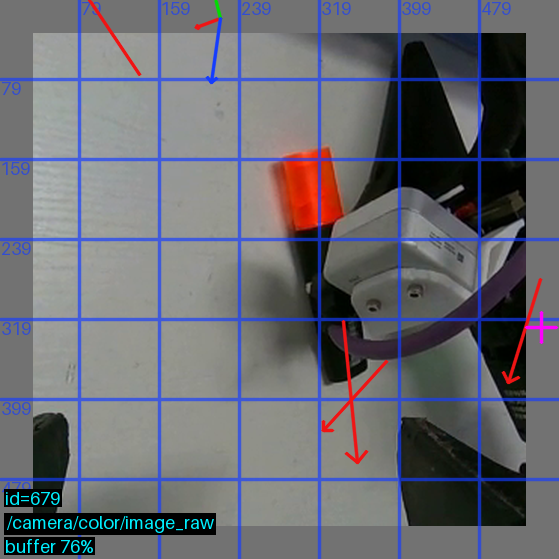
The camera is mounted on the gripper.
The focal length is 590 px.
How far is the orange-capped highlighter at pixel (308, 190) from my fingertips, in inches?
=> 6 inches
